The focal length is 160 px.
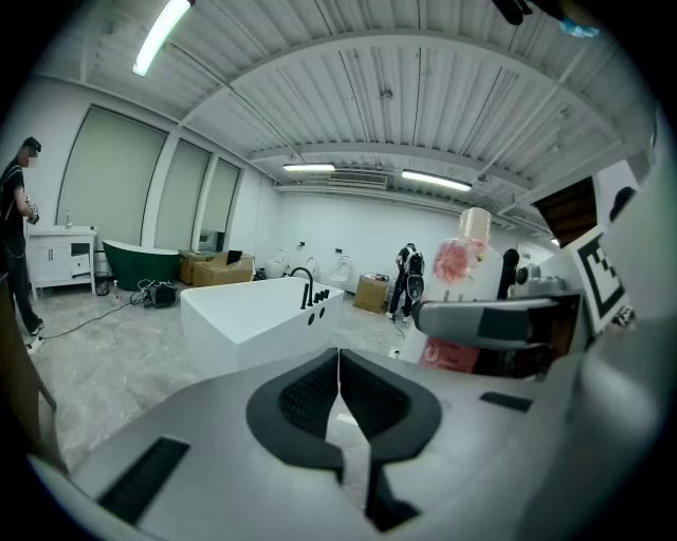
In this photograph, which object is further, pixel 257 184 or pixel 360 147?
pixel 257 184

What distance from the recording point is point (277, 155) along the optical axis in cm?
283.5

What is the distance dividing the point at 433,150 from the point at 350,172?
1.76 metres

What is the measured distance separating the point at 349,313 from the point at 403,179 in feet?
10.45

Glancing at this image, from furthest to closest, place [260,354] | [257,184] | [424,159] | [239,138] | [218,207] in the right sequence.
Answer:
1. [257,184]
2. [218,207]
3. [239,138]
4. [424,159]
5. [260,354]

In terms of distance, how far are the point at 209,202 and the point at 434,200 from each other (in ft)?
16.75

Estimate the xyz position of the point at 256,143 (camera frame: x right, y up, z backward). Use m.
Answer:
(-1.737, 2.700, -2.681)

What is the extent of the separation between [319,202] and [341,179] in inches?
44.30

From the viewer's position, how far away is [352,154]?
8.066ft

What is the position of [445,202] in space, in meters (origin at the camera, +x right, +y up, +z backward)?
(2.522, 1.555, -3.156)

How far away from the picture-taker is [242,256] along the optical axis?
2.51 metres

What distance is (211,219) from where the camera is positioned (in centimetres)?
301.8

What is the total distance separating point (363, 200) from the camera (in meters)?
3.98

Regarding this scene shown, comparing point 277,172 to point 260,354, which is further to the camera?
point 277,172

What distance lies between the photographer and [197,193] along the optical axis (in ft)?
8.25

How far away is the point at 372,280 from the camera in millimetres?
3206

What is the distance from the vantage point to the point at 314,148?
2.58m

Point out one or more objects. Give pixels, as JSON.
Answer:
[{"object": "dark green tub", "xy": [142, 259]}]
